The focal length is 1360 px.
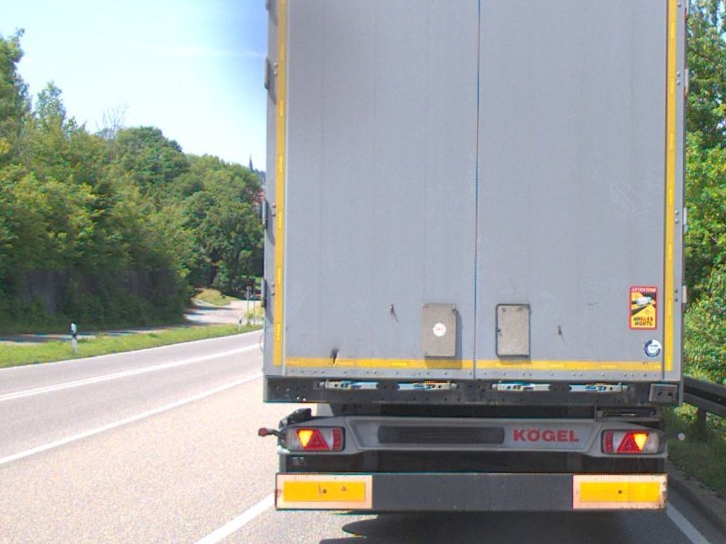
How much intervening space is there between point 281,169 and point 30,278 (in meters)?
66.5

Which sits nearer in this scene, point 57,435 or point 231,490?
point 231,490

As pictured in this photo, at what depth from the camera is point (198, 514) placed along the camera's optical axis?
34.3 ft

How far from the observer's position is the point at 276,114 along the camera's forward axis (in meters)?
7.94

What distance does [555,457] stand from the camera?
8.82 m

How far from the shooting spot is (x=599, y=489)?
812 centimetres

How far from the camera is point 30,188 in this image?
247 feet

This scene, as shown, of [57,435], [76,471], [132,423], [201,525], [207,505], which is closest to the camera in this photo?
[201,525]

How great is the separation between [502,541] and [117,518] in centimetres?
298

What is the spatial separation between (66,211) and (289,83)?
69.3 meters

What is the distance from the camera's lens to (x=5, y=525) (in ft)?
33.1

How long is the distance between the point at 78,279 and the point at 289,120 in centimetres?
7487

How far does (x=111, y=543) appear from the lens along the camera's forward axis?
916 cm

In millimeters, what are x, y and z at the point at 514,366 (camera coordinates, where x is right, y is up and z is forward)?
(904, -536, 8086)

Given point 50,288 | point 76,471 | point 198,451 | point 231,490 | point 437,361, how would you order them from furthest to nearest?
point 50,288
point 198,451
point 76,471
point 231,490
point 437,361

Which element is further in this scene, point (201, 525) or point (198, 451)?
point (198, 451)

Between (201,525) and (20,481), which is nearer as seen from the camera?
(201,525)

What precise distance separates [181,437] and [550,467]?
8.49 m

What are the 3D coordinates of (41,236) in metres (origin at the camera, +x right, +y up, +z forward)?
(-16.16, 1.70, 72.00)

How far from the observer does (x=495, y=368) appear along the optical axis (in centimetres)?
810

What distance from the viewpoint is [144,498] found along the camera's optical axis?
11439 mm

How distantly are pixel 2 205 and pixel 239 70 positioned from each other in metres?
54.5

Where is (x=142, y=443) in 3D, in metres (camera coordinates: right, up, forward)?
(-2.51, -1.89, 16.11)
